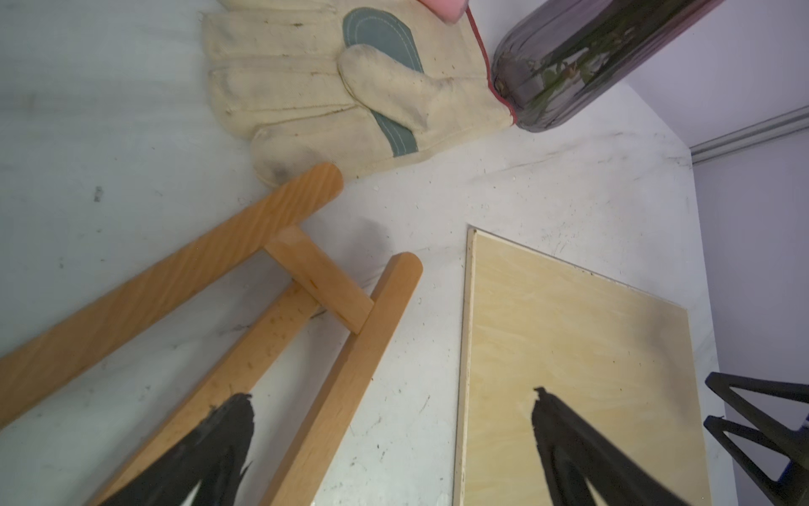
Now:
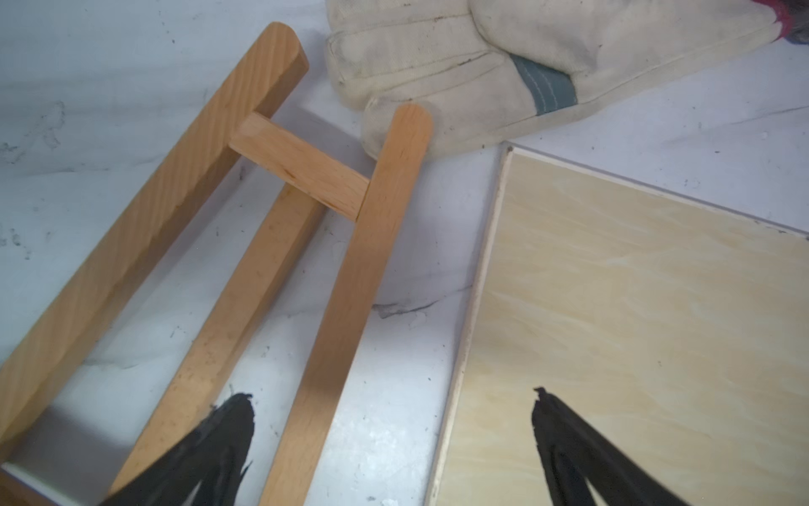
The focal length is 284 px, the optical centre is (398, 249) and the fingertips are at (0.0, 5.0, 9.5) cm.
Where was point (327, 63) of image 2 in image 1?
[210, 93]
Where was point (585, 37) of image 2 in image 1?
[419, 107]
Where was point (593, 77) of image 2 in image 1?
[426, 134]
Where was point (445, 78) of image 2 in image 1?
[324, 121]
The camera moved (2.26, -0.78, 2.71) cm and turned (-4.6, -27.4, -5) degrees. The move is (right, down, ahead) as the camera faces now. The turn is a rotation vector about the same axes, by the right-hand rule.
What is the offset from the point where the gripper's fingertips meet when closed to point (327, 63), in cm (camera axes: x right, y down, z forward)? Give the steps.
In image 1: (210, 93)
Lens distortion: small
Without the rotation = (210, 93) rotated by (4.6, 27.4, 5) degrees = (376, 81)
Disparity in x = 376 - 327 = 49 px
Pixels from centre = 376 - 398 = -22 px
Depth = (focal length · move right - pixels from centre · move ahead) / disparity = (284 · 2.26 - (-22) · 2.71) / 49 = (641.84 - (-59.62)) / 49 = 701.46 / 49 = 14.3 cm
Right of the camera ≈ -3.6 cm
Down from the camera ≈ -8.8 cm
Offset = (right, down, depth) - fingertips = (-3.6, -8.8, 14.3) - (0.0, 5.0, 9.5) = (-3.6, -13.8, 4.8) cm
If I closed now, would that point be between the fingertips? no
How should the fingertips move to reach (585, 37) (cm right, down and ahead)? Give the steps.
In image 1: (419, 107)
Lens distortion: small
Without the rotation = (419, 107) rotated by (4.6, 27.4, 5) degrees = (596, 56)
Disparity in y = 56 - 37 = 19 px
Pixels from centre = 56 - 249 = -193 px
Depth = (focal length · move down - pixels from centre · move ahead) / disparity = (284 · (-0.78) - (-193) · 2.71) / 19 = (-221.52 - (-523.03)) / 19 = 301.51 / 19 = 15.9 cm
Right of the camera ≈ 10.6 cm
Down from the camera ≈ -11.2 cm
Offset = (right, down, depth) - fingertips = (10.6, -11.2, 15.9) - (0.0, 5.0, 9.5) = (10.6, -16.2, 6.4) cm
If I closed now, would that point be between the fingertips? no
